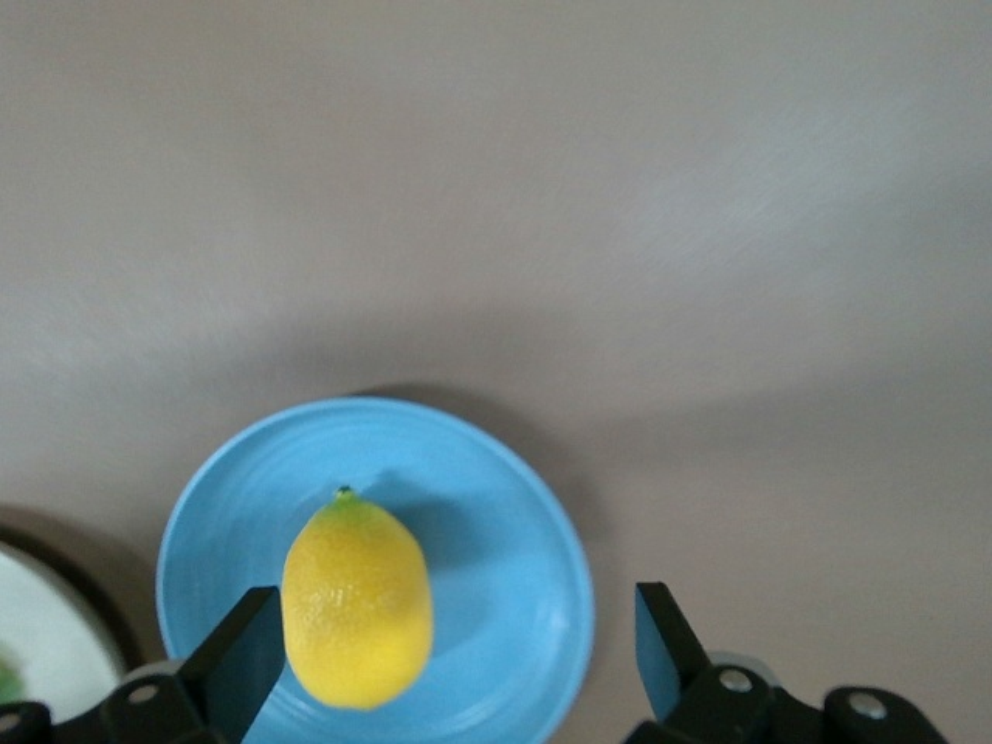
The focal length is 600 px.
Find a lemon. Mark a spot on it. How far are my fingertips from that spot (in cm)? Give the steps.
Where the fingertips would meet: pixel (460, 592), depth ≈ 16.4 cm
Lemon: pixel (358, 602), depth ≈ 22.4 cm
Forward = object depth − fingertip depth = 22.4 − 16.4 = 6.0 cm
Right of the fingertips ≈ -4.2 cm
Down from the fingertips ≈ 2.6 cm
Distance = √(forward² + right² + down²) = √(6.0² + (-4.2)² + 2.6²) = 7.8 cm
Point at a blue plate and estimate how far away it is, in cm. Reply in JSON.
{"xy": [496, 529], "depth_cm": 27.7}
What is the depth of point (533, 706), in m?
0.278
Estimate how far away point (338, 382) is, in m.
0.282
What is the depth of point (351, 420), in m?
0.270
